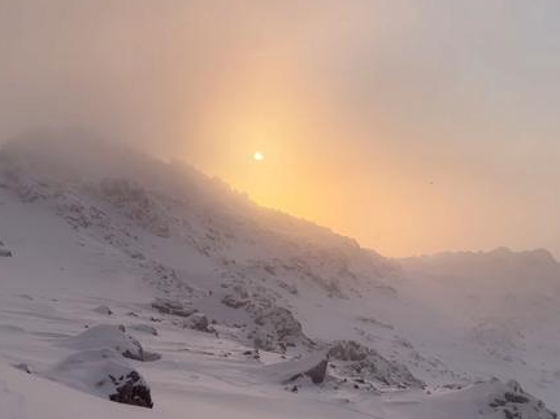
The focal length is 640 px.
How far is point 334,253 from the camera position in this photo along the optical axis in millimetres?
65212

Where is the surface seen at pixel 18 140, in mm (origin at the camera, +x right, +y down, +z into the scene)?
(-26586, -6996, 64380)

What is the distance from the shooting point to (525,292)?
255ft

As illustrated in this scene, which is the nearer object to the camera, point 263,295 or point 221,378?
point 221,378

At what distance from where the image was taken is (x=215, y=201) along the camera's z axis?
222ft

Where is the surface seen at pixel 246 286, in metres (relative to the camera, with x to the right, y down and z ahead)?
(-2.32, 5.25, 43.47)

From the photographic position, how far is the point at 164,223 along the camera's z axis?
53.2 metres

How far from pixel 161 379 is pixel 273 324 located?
1559cm

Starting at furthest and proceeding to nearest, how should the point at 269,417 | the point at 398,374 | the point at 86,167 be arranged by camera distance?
the point at 86,167 > the point at 398,374 > the point at 269,417

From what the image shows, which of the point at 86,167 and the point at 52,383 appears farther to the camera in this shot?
the point at 86,167

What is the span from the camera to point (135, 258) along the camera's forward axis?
4298cm

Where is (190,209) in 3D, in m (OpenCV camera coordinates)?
(-8.67, 0.01, 61.38)

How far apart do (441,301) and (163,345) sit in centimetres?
5603

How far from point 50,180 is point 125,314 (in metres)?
32.6

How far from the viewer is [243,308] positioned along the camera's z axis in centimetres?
3160

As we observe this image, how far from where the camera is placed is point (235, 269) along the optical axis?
50052 millimetres

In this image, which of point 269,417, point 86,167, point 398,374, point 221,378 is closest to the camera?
point 269,417

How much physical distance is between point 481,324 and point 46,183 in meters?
42.0

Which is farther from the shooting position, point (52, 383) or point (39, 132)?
point (39, 132)

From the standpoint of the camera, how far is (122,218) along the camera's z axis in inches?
2056

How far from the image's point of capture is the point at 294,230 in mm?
73218

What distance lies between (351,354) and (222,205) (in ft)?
145

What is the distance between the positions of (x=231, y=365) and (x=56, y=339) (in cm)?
481
